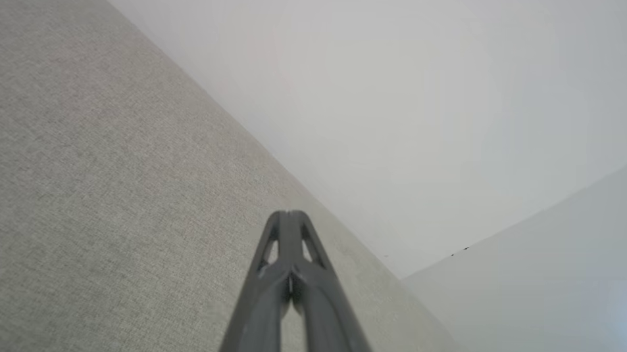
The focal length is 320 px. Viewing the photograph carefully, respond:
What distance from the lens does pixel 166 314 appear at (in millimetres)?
199

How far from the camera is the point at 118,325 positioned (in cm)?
17.4

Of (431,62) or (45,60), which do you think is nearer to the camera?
(45,60)

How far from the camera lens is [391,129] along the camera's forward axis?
65.0cm

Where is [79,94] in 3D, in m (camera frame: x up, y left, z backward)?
(0.066, 0.191, -0.243)

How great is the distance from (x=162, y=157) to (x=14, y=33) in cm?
14.7

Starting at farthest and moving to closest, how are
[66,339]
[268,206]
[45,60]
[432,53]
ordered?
[432,53] → [268,206] → [45,60] → [66,339]

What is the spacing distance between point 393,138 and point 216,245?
1.582 feet

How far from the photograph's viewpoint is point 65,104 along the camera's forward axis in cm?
22.7

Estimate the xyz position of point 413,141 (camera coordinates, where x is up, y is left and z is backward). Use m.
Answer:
(0.071, -0.198, -0.667)

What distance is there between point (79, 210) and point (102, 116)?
0.095 m

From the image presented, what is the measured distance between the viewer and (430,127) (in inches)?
25.46

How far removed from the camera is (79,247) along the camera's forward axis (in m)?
0.180

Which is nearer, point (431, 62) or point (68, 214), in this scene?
point (68, 214)

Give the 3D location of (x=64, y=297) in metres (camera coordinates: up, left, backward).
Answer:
(-0.065, 0.133, -0.160)

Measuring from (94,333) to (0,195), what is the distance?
0.092 m

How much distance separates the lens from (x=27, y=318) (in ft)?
0.468

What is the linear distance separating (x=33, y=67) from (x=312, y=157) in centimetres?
51.3

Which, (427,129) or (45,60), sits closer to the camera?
(45,60)

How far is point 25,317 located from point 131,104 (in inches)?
7.88

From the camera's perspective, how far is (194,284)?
8.99 inches

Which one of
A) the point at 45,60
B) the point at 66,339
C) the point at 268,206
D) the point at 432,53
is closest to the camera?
the point at 66,339

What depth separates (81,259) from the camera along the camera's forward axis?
6.95 inches
